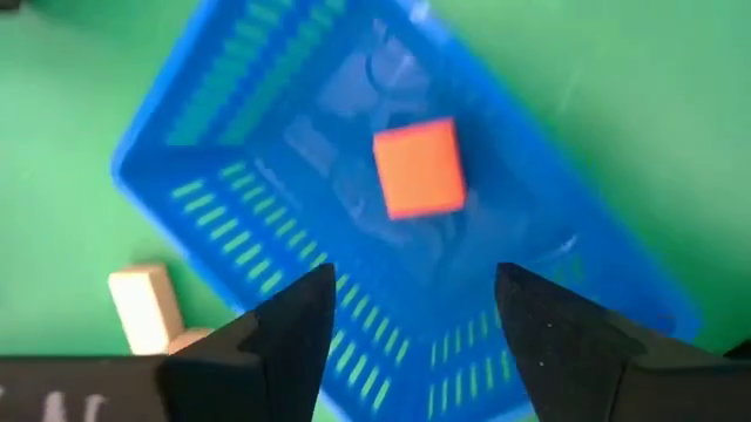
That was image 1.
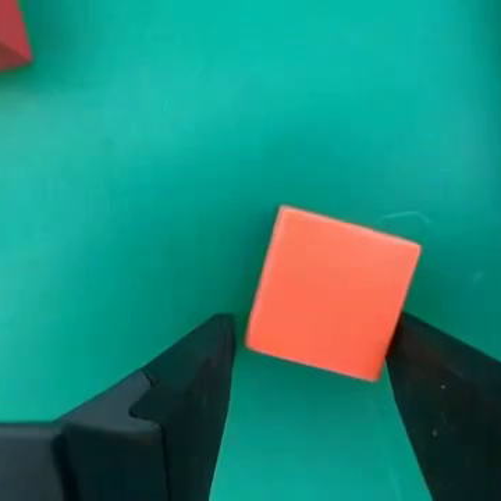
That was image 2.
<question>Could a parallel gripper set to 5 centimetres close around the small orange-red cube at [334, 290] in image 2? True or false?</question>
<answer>True.</answer>
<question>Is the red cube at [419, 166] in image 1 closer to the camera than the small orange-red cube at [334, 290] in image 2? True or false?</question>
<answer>False.</answer>
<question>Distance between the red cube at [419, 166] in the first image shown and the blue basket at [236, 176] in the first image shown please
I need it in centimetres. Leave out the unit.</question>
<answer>8.7</answer>
